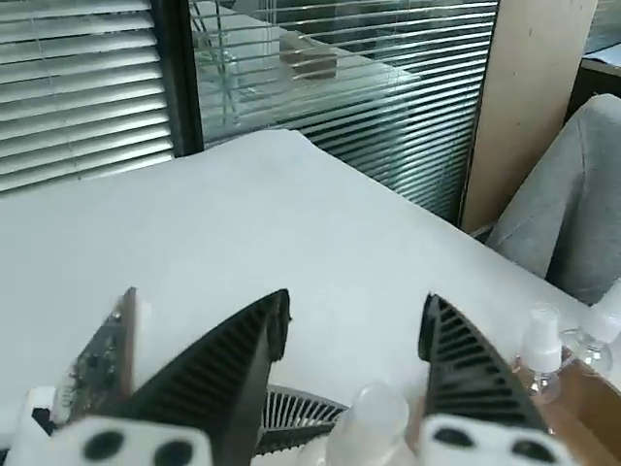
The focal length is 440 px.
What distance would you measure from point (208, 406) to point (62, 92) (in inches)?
24.08

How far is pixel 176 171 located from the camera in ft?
2.085

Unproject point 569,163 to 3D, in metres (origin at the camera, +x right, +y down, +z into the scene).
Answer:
(0.287, -0.080, 0.506)

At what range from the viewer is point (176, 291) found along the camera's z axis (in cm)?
45.3

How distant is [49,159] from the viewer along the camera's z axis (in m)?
0.588

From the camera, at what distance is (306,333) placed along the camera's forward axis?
0.423 meters

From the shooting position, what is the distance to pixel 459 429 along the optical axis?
0.075m

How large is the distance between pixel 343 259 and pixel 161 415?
0.434 meters

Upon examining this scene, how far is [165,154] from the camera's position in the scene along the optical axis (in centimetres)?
68.5

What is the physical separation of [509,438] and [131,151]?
671 millimetres

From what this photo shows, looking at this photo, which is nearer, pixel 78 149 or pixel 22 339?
pixel 22 339

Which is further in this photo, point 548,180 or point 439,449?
point 548,180

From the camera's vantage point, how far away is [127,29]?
0.581 metres

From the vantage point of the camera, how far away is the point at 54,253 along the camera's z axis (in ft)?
1.599

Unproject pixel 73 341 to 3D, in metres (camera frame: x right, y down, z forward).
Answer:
(-0.223, 0.098, 0.397)

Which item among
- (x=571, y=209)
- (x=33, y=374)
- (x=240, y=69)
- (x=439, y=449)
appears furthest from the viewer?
(x=240, y=69)

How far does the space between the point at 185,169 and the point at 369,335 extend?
1.230ft

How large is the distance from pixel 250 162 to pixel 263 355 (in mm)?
578

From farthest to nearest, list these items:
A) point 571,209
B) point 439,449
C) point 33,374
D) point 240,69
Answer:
1. point 240,69
2. point 571,209
3. point 33,374
4. point 439,449

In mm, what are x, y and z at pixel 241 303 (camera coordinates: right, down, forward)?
(-80, 71, 445)

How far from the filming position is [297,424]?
0.632 ft

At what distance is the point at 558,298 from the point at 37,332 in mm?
546

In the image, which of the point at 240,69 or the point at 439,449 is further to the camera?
the point at 240,69
